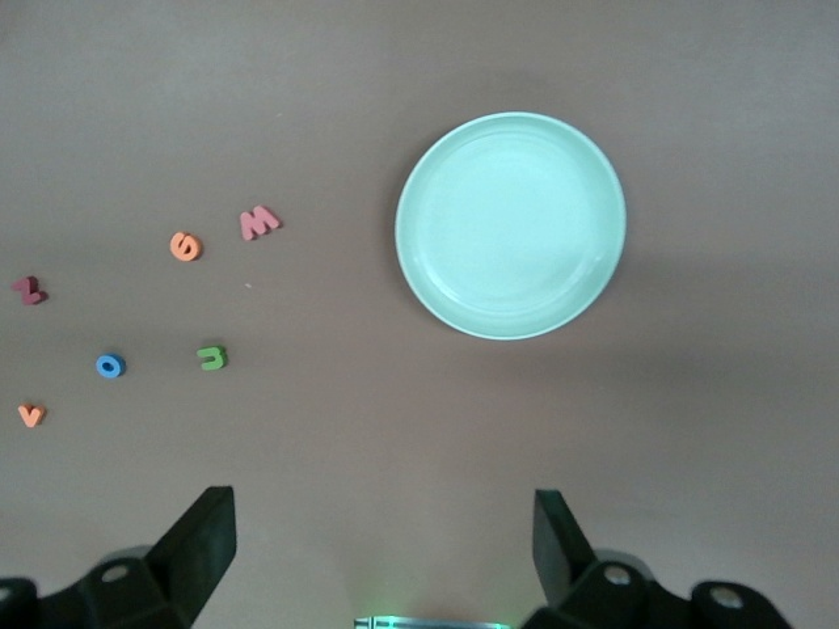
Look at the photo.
1. Test item: indicate whether the blue plate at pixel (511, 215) is located left or right of the gripper.
1. right 2. left
1
2. Robot self-check: advance 22cm in gripper direction; still short of the blue plate?
1. No 2. Yes
2
